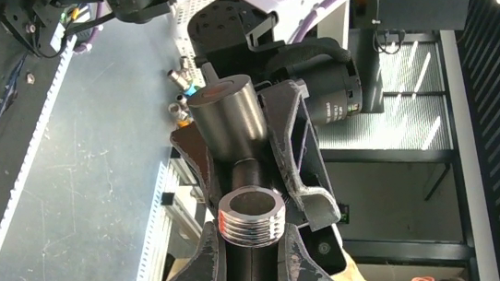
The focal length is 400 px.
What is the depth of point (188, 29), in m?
0.34
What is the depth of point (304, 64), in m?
0.31
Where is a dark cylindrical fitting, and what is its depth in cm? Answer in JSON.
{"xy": [228, 114], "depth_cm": 16.6}
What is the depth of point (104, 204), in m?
0.61
